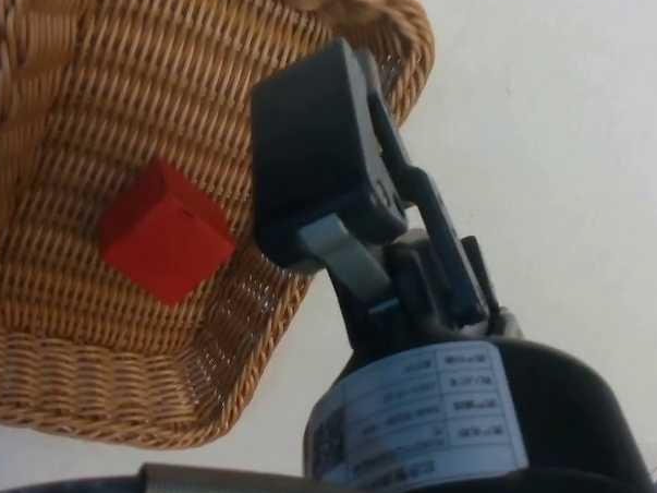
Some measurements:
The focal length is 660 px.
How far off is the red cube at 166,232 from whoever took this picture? The camera is 34 cm from the red cube at 166,232.
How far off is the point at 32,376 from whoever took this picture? The camera is 39 cm from the point at 32,376.
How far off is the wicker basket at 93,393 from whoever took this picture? The camera is 41 cm from the wicker basket at 93,393.
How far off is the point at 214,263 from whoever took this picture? The camera is 36 cm from the point at 214,263.
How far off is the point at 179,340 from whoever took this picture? The camera is 44 cm from the point at 179,340.
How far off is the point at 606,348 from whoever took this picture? The camera is 58 cm from the point at 606,348.
